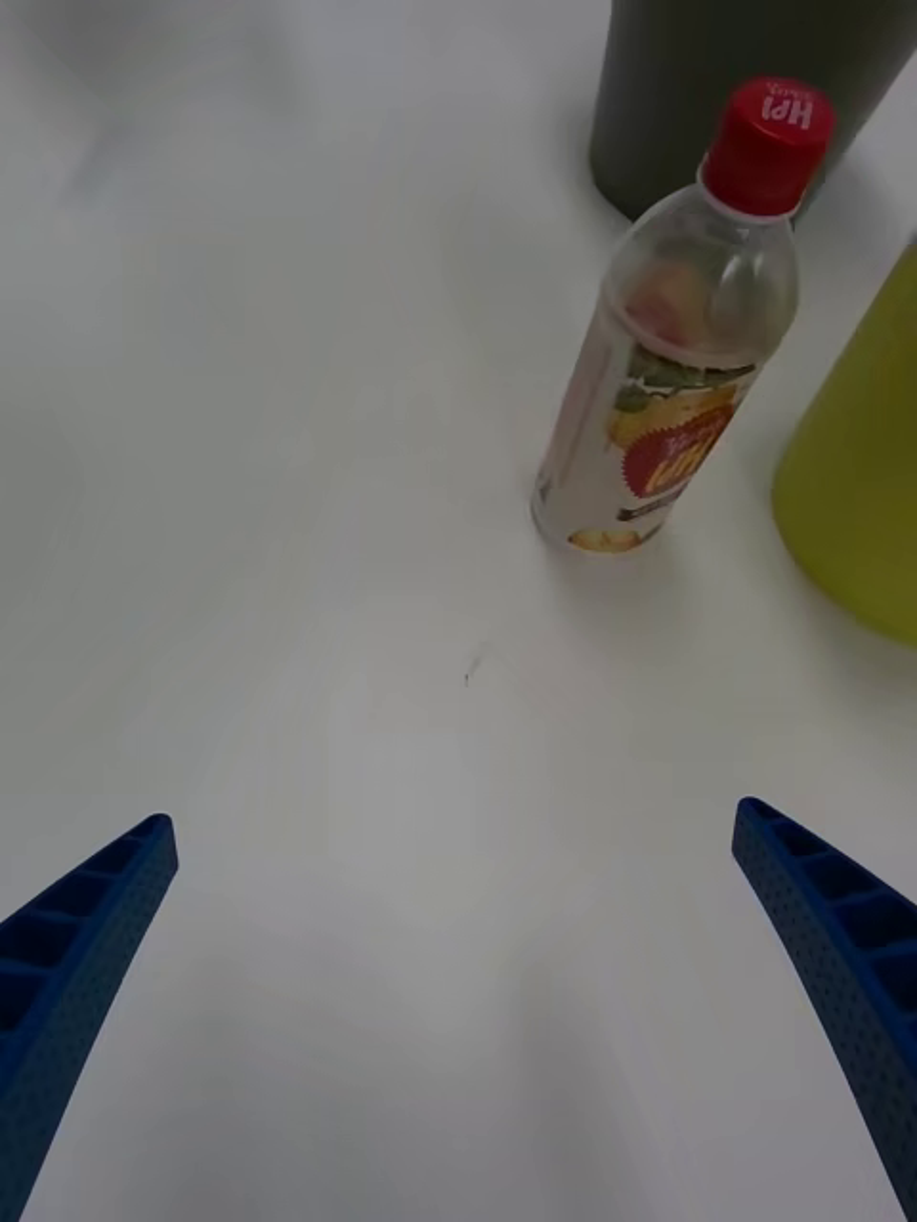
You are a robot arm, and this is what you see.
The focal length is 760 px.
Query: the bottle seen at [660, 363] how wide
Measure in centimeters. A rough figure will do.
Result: 6 centimeters
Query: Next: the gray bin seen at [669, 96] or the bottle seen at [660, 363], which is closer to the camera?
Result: the bottle
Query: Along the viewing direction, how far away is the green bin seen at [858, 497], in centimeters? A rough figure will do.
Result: 34 centimeters
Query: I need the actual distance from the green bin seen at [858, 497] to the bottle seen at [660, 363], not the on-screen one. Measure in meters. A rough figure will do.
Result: 0.14 meters
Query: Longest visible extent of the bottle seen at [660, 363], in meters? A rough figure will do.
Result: 0.21 meters
